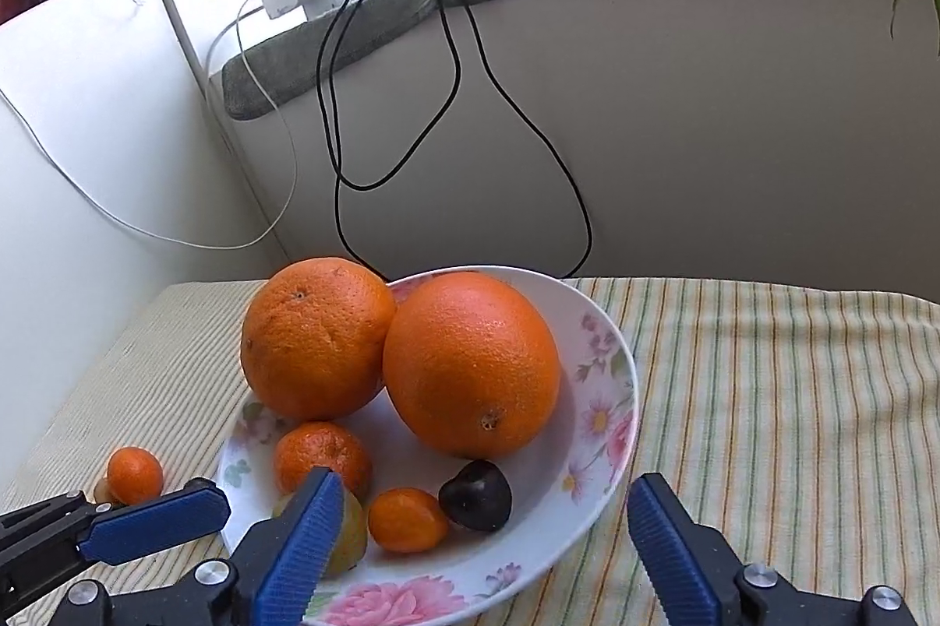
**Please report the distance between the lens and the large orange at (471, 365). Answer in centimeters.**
15.0 centimeters

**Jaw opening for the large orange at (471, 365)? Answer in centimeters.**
6.4 centimeters

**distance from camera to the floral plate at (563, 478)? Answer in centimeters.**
15.6 centimeters

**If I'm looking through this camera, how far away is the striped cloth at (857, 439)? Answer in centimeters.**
14.6 centimeters

